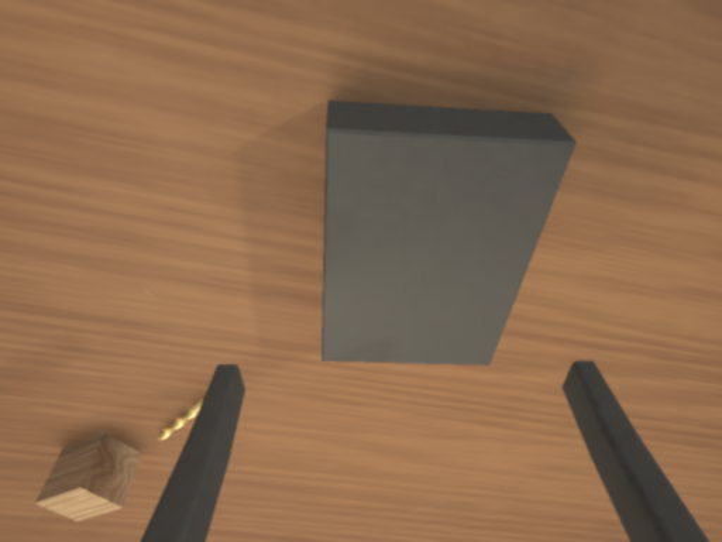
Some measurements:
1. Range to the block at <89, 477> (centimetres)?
Approx. 21.6 centimetres.
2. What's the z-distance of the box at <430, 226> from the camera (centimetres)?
Approx. 13.1 centimetres.
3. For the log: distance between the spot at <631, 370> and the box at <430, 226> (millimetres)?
Approx. 141 millimetres.
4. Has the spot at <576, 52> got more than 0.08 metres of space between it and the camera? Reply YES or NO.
YES.
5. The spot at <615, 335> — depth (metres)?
Approx. 0.194 metres.
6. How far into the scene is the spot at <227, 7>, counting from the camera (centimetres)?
Approx. 11.2 centimetres.
